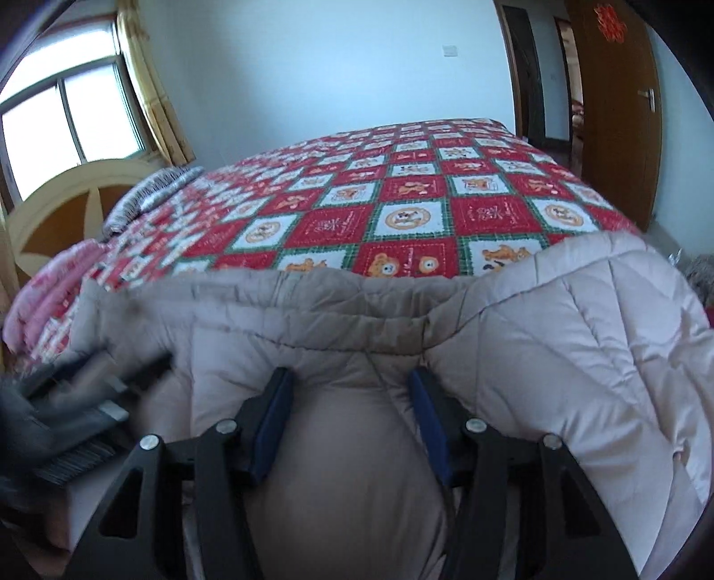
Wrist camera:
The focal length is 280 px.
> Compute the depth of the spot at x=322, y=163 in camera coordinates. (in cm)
61.4 centimeters.
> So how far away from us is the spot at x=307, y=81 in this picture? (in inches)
58.7 inches.
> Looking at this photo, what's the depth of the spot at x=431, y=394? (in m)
0.089 meters.
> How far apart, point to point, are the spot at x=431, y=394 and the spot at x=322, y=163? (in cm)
65.4 centimeters.
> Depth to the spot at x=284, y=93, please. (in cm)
156.9 centimeters.
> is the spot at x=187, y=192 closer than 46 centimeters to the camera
No.
